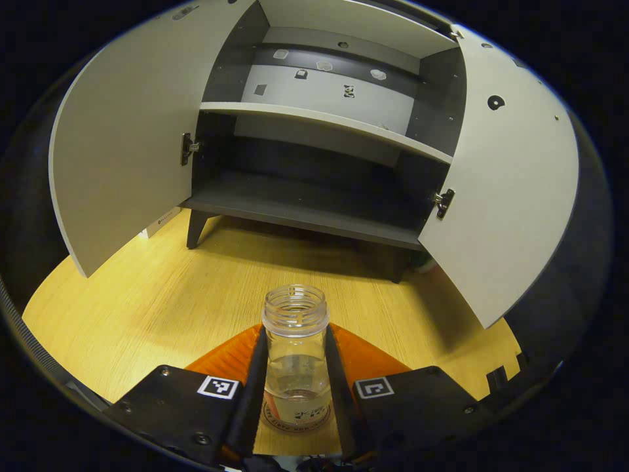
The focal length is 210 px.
How far is the spot at (369, 334) from where the picture was taken? Use centimeters. No need to be exact.
Answer: It's 29 centimeters away.
Depth estimate for the spot at (367, 168), please. Use centimeters. No need to be exact.
Answer: Around 53 centimeters.
Give the depth of the spot at (310, 333) relative to the camera. Use centimeters. No need to be exact.
Answer: About 12 centimeters from the camera.
What is the distance between the spot at (310, 333) and the spot at (344, 148), measured point to point? Use centimeters. No need to be exact.
Answer: About 51 centimeters apart.
From this vantage point, how far off is the spot at (344, 148)? Use centimeters. No need to be exact.
Answer: 50 centimeters, roughly.
depth from camera for the spot at (430, 324)
Use centimeters. No need to be exact.
Answer: Maybe 33 centimeters.
Am I right that the spot at (192, 137) is closer to the camera than the spot at (386, 323), or not?
Answer: Yes
Between the spot at (430, 324) and the spot at (369, 334), what's the distance? Use centimeters. No need to be exact.
Answer: I'd say 14 centimeters.
